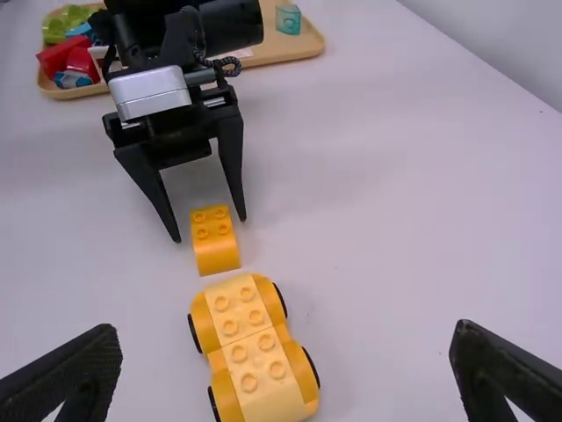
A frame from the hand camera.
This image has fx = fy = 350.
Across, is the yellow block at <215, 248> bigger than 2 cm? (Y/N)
Y
